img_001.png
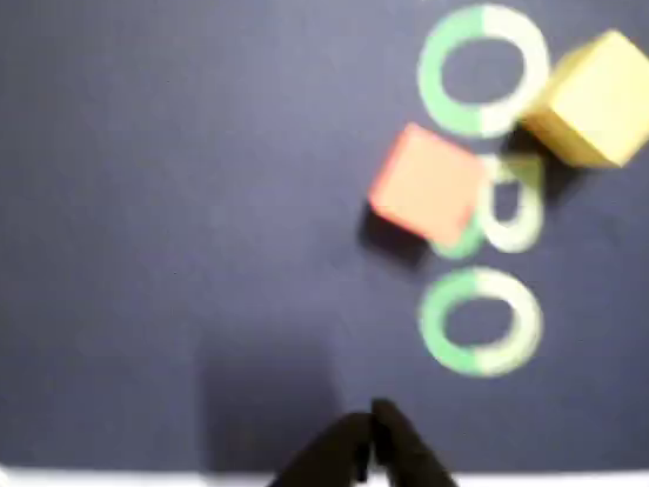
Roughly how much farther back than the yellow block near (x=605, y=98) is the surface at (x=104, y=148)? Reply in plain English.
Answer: Close to 2.4 cm.
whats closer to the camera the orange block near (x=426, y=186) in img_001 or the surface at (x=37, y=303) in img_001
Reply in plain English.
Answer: The orange block near (x=426, y=186) in img_001.
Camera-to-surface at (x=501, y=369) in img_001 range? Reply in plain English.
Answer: It's roughly 13.1 cm from the lens.
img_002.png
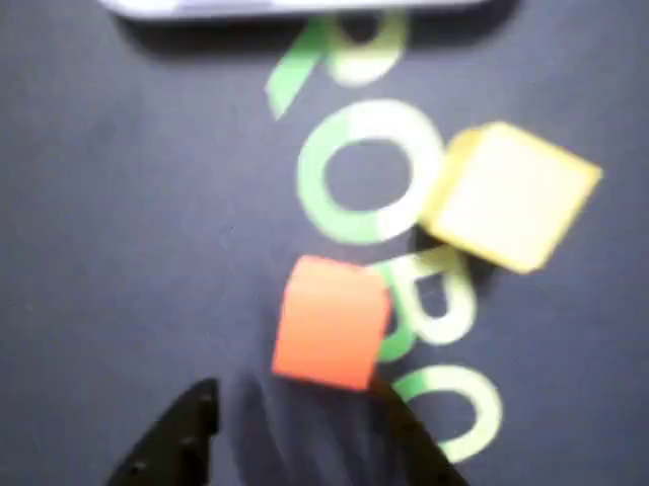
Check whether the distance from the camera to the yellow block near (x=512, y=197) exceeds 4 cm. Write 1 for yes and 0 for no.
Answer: 1
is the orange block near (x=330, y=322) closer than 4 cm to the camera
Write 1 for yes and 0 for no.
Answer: 0
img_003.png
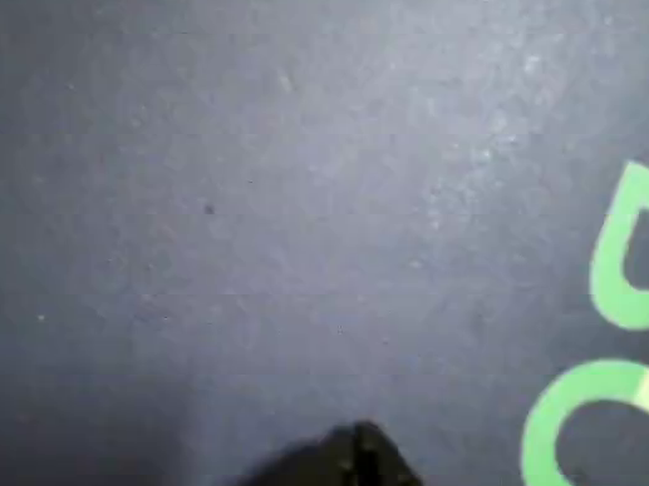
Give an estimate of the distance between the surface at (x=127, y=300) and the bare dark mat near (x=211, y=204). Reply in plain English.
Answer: That's roughly 2.5 cm.
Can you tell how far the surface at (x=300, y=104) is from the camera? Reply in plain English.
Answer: About 8.6 cm.
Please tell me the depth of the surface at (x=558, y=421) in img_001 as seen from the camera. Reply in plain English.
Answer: 13.4 cm from the camera.
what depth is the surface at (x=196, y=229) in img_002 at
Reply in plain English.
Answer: Roughly 10.3 cm.
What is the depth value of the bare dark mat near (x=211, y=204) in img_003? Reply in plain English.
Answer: About 8.4 cm from the camera.
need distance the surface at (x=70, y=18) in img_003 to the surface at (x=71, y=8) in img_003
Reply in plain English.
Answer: It comes to 0.2 cm.
